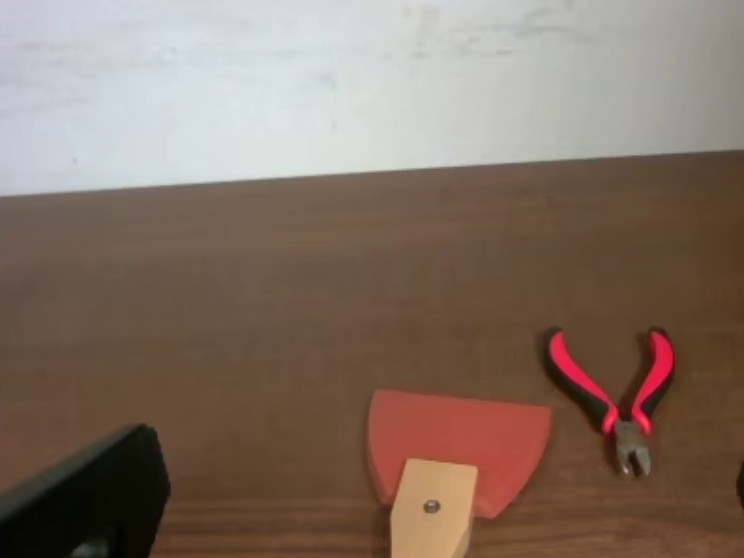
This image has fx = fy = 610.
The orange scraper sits 22.2 centimeters from the gripper's fingertips.
